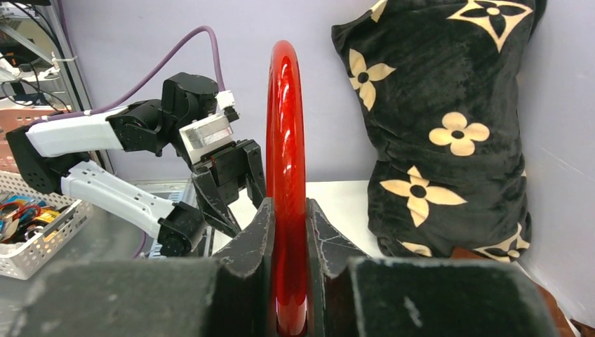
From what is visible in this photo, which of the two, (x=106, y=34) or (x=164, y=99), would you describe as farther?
(x=106, y=34)

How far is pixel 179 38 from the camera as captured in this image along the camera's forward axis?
0.69 metres

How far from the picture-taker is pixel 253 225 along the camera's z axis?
0.10 meters

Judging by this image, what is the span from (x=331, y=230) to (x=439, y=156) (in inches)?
24.46

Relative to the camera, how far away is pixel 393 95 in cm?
69.8

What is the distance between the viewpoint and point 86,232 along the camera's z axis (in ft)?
2.33

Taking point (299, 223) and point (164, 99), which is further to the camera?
point (164, 99)

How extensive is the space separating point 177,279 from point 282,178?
80 millimetres

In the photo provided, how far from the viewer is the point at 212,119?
331 mm

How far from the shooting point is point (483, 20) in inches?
23.43

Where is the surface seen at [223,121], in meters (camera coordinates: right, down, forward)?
(-0.080, -0.054, 0.337)

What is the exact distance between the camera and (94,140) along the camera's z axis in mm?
463

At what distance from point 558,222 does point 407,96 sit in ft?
1.35

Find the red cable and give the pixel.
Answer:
(285,105)

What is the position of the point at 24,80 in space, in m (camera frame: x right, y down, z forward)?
(-0.578, -0.190, 0.642)

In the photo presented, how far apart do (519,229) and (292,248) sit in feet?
2.42

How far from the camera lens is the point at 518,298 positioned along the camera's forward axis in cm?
3.2

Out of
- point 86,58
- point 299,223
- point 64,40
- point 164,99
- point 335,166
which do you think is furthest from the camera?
point 335,166
